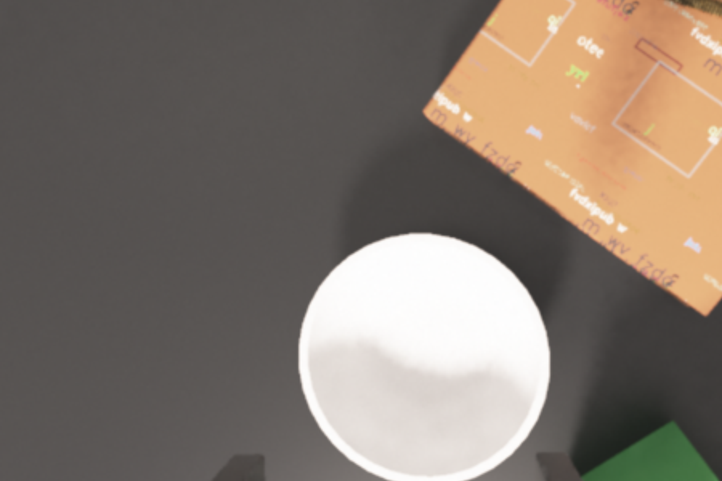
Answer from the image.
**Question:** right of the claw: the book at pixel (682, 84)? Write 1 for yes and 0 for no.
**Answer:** 1

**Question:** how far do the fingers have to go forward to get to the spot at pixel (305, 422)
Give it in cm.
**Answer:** 9.5 centimeters

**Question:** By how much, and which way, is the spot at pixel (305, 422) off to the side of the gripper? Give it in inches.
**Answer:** left by 1.9 inches

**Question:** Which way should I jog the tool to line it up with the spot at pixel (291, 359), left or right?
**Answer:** left

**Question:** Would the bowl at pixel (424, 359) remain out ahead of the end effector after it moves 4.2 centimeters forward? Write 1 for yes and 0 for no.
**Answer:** 1

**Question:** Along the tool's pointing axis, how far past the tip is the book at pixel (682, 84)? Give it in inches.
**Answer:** 2.0 inches

